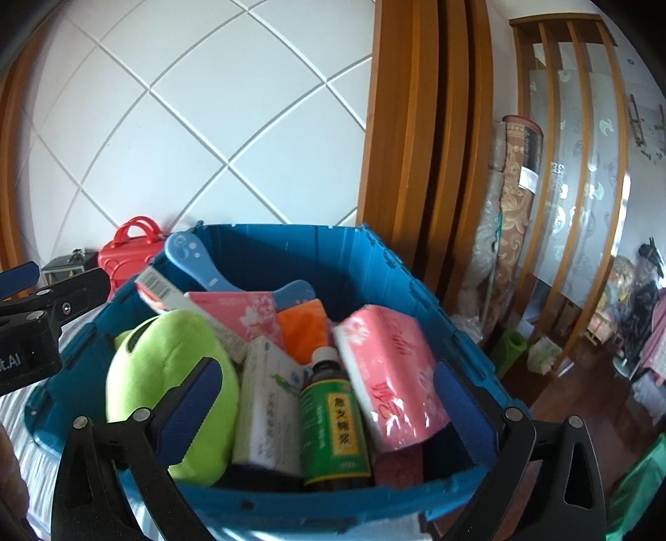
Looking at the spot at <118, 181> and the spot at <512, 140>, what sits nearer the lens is the spot at <118, 181>.
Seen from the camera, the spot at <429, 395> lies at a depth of 155 mm.
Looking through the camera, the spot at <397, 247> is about 794 mm away.
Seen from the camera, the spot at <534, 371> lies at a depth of 844 mm.
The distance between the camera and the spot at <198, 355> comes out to 136 mm.
